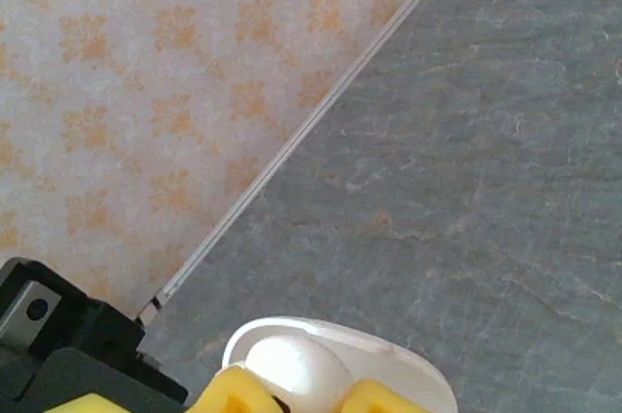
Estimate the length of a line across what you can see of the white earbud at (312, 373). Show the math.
True size ≈ 1.1 cm
Edges: (276, 398), (336, 357)
Size in pixels = √((336 − 276)² + (398 − 357)²) = 73 px
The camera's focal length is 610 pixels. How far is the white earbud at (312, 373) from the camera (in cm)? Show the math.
Depth = focal length × true size / size in pixels = 610 × 1.1 / 73 = 9.2 cm
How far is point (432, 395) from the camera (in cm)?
10.7
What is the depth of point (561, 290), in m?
0.407
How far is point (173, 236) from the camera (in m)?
0.736
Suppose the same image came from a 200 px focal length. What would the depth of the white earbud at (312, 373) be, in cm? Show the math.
Depth = focal length × true size / size in pixels = 200 × 1.1 / 73 = 3.0 cm
